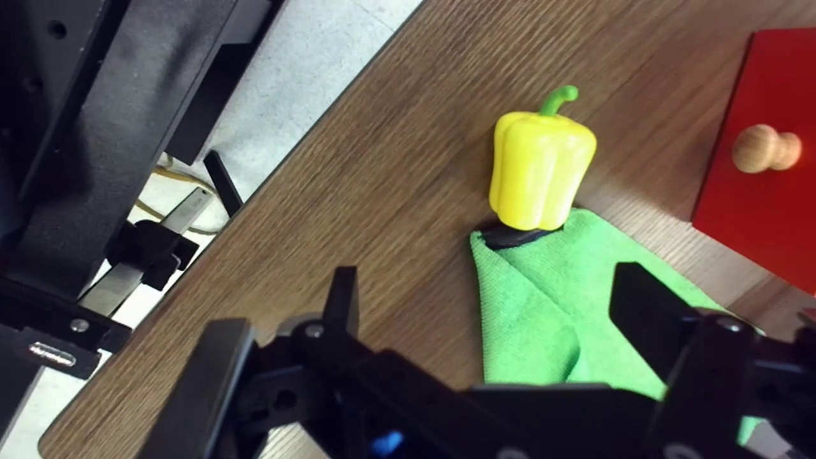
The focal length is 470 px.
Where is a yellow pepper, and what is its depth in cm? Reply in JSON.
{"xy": [542, 169], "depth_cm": 23.4}
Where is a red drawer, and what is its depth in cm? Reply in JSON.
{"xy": [775, 203], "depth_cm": 23.0}
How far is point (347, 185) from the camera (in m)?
0.256
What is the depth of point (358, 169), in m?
0.254
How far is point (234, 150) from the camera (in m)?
0.918
